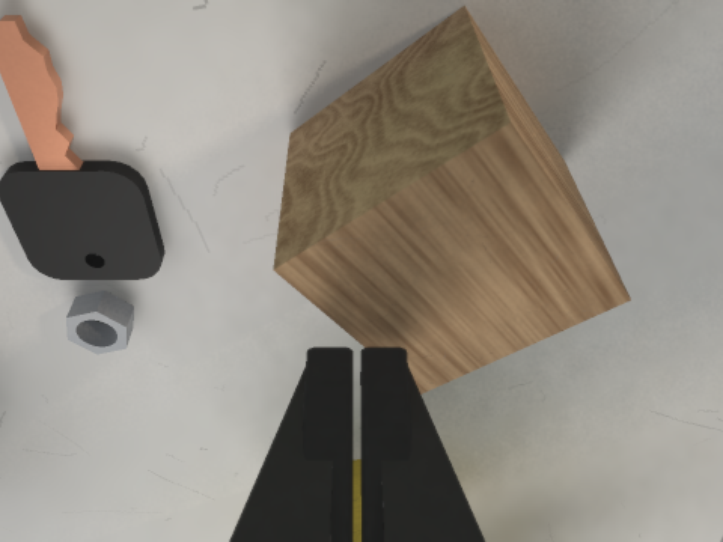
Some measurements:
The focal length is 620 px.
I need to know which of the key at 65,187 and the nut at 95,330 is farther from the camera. nut
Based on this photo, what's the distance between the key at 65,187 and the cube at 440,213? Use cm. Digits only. 7.4
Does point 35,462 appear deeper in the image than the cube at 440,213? yes
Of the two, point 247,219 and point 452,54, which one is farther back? point 247,219
